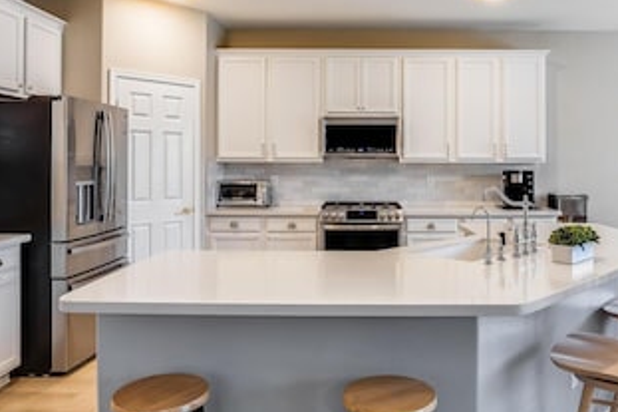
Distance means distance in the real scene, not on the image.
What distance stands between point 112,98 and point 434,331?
3298 millimetres

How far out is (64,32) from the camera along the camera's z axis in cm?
439

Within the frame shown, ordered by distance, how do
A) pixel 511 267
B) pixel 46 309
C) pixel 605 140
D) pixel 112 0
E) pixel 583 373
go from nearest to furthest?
pixel 583 373, pixel 511 267, pixel 46 309, pixel 112 0, pixel 605 140

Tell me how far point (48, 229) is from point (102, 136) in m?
0.69

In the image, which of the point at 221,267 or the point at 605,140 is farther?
the point at 605,140

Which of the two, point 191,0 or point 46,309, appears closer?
point 46,309

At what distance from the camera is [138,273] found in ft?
7.44

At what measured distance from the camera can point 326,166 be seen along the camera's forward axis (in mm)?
5535

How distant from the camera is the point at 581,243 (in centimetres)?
234

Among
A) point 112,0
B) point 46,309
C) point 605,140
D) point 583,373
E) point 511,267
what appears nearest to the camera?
point 583,373

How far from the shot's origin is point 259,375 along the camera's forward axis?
80.8 inches

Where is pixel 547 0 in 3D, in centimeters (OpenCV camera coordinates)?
(190, -163, 434)

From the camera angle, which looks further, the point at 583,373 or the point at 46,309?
the point at 46,309

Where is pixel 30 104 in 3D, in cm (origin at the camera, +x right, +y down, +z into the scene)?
(-160, -60, 349)

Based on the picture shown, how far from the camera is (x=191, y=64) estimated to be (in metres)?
4.90

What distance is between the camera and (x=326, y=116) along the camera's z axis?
17.1ft

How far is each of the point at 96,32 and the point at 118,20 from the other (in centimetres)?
19

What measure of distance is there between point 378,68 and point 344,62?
311mm

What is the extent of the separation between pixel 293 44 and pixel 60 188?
280 centimetres

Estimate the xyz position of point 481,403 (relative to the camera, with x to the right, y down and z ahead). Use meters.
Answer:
(0.60, 0.67, 1.99)

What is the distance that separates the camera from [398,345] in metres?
2.00

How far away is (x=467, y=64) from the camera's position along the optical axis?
5069 millimetres

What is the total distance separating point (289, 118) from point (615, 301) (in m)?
3.25
